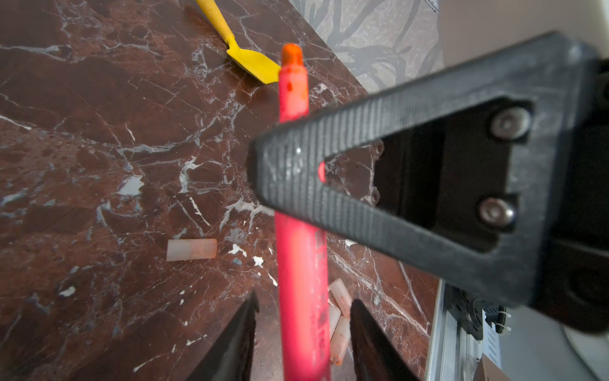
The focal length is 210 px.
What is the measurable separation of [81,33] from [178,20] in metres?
0.13

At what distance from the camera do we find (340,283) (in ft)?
0.75

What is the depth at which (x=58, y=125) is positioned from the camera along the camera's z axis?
174 millimetres

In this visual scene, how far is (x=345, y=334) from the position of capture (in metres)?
0.20

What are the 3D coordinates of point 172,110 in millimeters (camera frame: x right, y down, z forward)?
(-145, -81, 235)

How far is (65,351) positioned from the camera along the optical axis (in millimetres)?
124

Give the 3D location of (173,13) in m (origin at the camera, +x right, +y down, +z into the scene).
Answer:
(-0.191, -0.240, 0.311)

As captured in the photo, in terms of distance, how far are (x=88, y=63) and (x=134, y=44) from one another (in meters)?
0.06

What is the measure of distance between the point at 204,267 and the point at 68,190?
0.366ft

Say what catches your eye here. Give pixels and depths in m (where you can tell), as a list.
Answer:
- pink-red pen (292, 98)
- loose cap (191, 249): 0.169 m
- worktop (98, 132): 0.187 m

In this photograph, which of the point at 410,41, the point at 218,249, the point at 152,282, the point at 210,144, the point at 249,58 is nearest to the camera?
the point at 152,282

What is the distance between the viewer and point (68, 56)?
20.4 cm

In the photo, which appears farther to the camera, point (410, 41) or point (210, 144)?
point (410, 41)

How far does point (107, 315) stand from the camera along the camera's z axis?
5.46 inches

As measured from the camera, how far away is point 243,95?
307 mm

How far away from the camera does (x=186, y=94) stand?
10.05 inches

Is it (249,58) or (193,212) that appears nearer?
(193,212)
